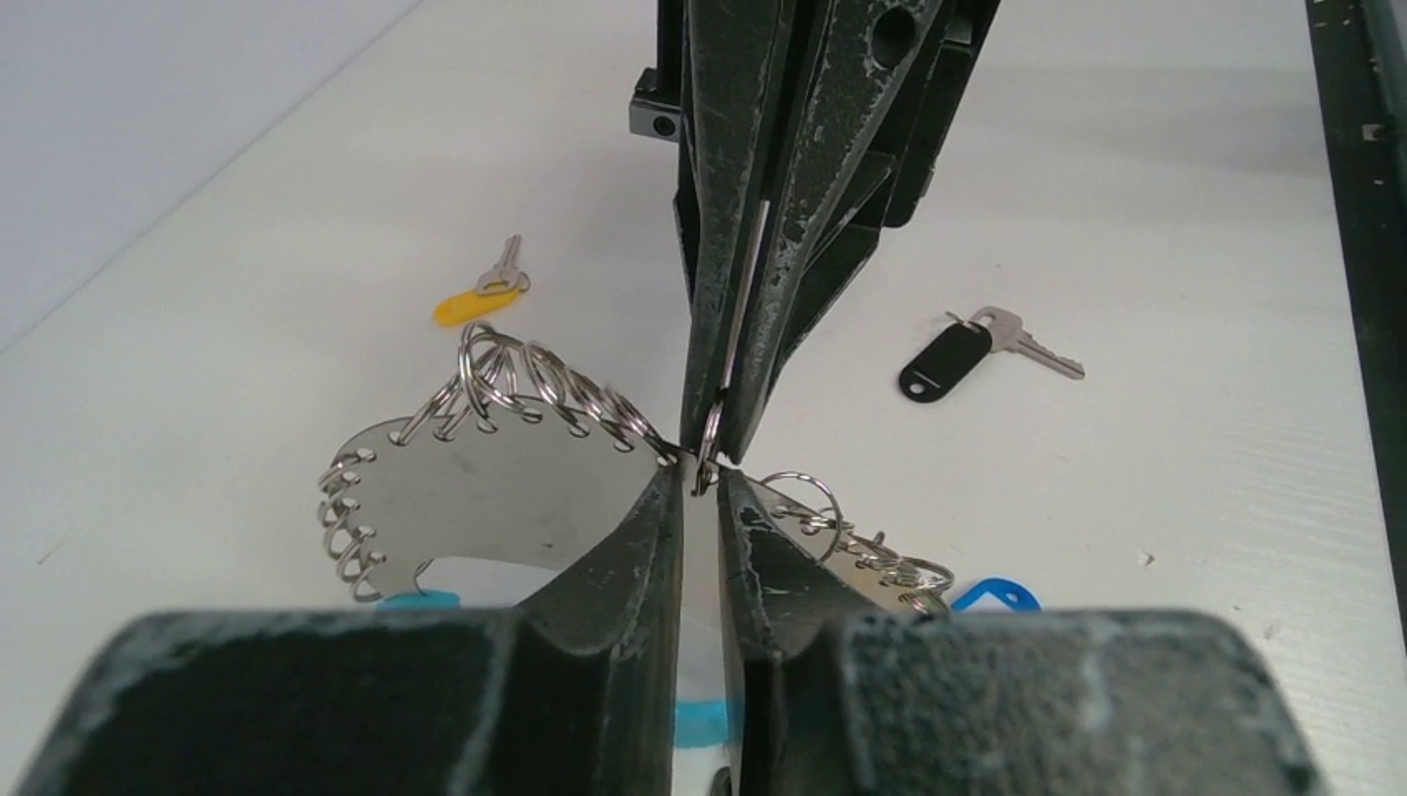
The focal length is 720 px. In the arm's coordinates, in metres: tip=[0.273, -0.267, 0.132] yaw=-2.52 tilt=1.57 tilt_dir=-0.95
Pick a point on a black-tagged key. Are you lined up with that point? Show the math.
Black-tagged key: pixel (959, 347)
Where the gripper would land if lowered straight down: (770, 679)
Error right in the image ~ 0.090 m
Error up in the image ~ 0.135 m
Image right, in the arm's axes = (cos(yaw), sin(yaw)) = (cos(-2.52), sin(-2.52)) = (-0.813, -0.582)
Image up, in the arm's axes = (-sin(yaw), cos(yaw)) = (0.582, -0.813)
Move = error right * image right + error up * image up = 0.090 * (-0.813, -0.582) + 0.135 * (0.582, -0.813) = (0.005, -0.162) m
New position = tip + move = (0.273, -0.267) + (0.005, -0.162) = (0.278, -0.429) m
Length of the move = sqrt(0.005**2 + (-0.162)**2) = 0.162 m
Lined up (within 0.02 m)? 0.162 >= 0.02, so no
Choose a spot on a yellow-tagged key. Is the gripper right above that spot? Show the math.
Yellow-tagged key: pixel (505, 282)
Where the gripper would land if lowered straight down: (770, 679)
Error right in the image ~ -0.131 m
Error up in the image ~ 0.217 m
Image right, in the arm's axes = (cos(yaw), sin(yaw)) = (cos(-2.52), sin(-2.52)) = (-0.813, -0.582)
Image up, in the arm's axes = (-sin(yaw), cos(yaw)) = (0.582, -0.813)
Move = error right * image right + error up * image up = -0.131 * (-0.813, -0.582) + 0.217 * (0.582, -0.813) = (0.233, -0.100) m
New position = tip + move = (0.273, -0.267) + (0.233, -0.100) = (0.506, -0.367) m
Length of the move = sqrt(0.233**2 + (-0.100)**2) = 0.254 m
Lined up (within 0.02 m)? 0.254 >= 0.02, so no
